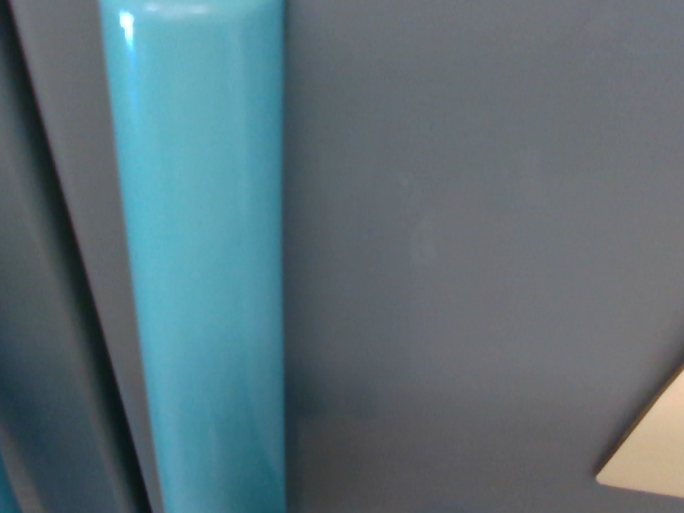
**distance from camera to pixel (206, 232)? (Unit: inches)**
about 3.9 in

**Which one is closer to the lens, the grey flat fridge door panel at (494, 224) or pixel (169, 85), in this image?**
pixel (169, 85)

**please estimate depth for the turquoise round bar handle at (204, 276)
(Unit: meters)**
about 0.099 m

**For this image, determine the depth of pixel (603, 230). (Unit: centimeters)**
about 11.5 cm

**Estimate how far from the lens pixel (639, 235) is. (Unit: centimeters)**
about 11.5 cm

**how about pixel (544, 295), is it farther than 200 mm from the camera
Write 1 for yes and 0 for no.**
0

